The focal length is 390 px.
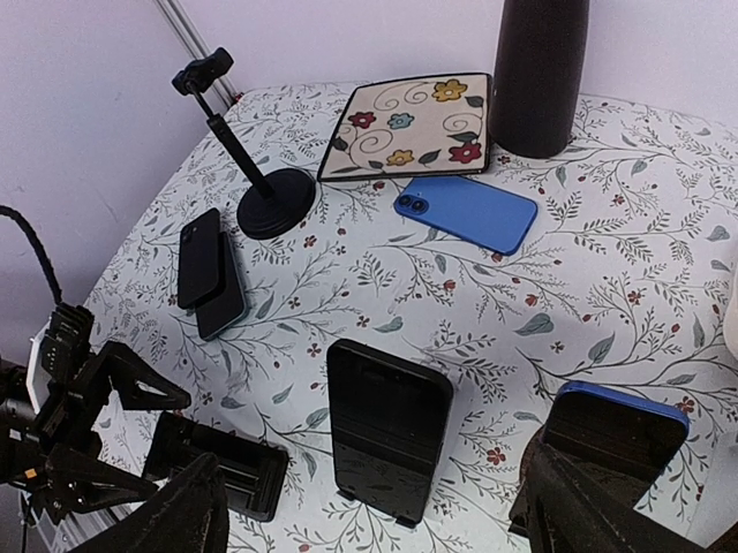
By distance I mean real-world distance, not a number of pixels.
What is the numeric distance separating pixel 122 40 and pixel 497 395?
0.812 metres

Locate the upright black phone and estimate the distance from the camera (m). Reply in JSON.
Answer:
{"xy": [389, 429], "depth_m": 0.206}

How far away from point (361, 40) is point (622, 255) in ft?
1.584

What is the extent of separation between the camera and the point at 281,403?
35.0 cm

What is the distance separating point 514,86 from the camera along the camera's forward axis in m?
0.340

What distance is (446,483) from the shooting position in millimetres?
269

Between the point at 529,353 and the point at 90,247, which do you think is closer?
the point at 529,353

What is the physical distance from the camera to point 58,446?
0.187 m

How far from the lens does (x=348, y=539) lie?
26.5 centimetres

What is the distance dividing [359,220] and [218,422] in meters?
0.266

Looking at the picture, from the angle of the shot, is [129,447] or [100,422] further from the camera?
[100,422]

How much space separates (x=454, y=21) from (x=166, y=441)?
0.595m

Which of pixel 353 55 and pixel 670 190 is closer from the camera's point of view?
pixel 670 190

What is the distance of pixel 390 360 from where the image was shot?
0.190 metres

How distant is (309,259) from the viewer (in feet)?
1.419

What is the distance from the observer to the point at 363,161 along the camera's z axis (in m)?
0.478

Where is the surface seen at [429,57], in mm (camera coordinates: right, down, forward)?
(88, -323, 518)

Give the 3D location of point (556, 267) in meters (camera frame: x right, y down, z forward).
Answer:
(0.171, -0.006, 0.333)
